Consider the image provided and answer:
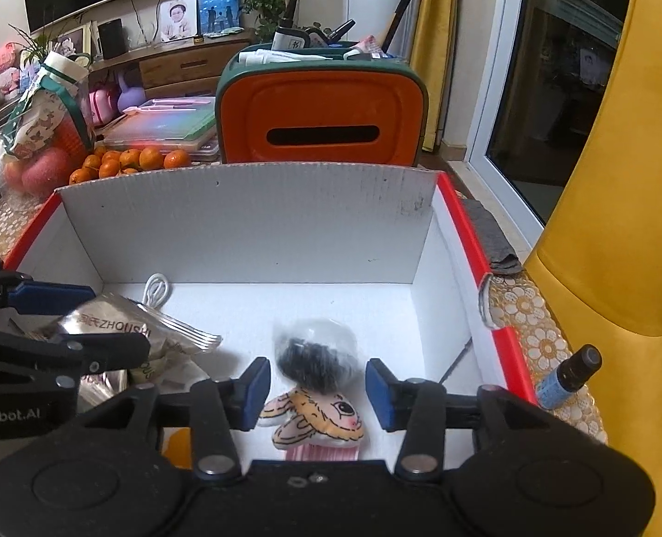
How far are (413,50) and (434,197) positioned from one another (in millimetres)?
1222

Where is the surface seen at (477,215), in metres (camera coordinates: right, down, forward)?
(0.154, -0.057, 0.337)

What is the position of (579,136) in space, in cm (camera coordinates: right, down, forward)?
(137.6, -75.0, 144.1)

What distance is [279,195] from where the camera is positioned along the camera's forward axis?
0.709 feet

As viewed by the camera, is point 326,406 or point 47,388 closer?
point 47,388

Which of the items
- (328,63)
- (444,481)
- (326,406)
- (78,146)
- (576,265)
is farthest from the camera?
(78,146)

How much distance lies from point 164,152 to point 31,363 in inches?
15.16

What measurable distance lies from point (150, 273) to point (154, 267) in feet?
0.035

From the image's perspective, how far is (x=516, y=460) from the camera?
2.04 inches

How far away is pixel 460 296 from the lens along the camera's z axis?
0.565 feet

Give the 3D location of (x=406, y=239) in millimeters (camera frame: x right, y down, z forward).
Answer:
(54, -21, 242)

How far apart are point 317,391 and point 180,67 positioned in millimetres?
1538

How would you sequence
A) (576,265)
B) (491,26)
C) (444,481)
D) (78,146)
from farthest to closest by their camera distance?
1. (491,26)
2. (78,146)
3. (576,265)
4. (444,481)

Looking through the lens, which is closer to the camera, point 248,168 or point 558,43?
point 248,168

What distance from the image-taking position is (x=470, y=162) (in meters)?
1.384

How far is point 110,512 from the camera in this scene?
0.035 m

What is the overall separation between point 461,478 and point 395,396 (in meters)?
0.045

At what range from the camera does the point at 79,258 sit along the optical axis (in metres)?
0.227

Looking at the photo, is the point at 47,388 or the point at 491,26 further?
the point at 491,26

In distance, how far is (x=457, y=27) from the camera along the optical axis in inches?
41.93

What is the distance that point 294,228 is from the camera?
0.235m

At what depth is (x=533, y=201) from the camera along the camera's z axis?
1124 millimetres

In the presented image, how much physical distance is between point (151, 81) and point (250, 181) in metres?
1.483
